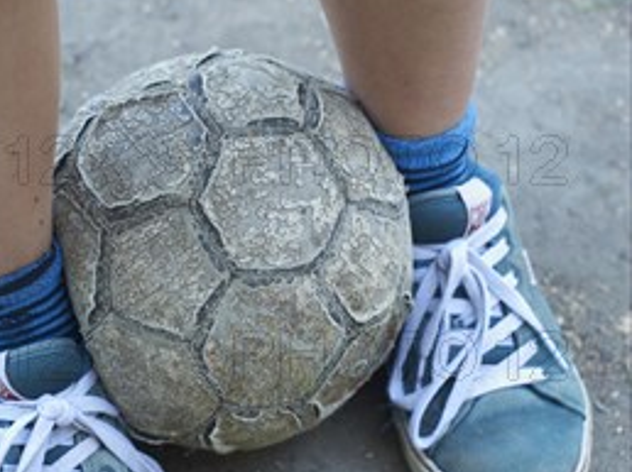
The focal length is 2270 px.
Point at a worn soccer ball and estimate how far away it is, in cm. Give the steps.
Position in the image: (231, 248)
Edge pixels: (192, 57), (265, 443)
Size in pixels = √((265 - 192)² + (443 - 57)²) = 393 px
Real size ≈ 20.6 cm
Depth = focal length · real size / size in pixels = 2270 · 20.6 / 393 = 119.0 cm
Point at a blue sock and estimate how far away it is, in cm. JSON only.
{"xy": [13, 306], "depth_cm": 117.4}
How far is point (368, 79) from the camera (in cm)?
122.0
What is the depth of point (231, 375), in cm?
117.4
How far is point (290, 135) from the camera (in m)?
1.195
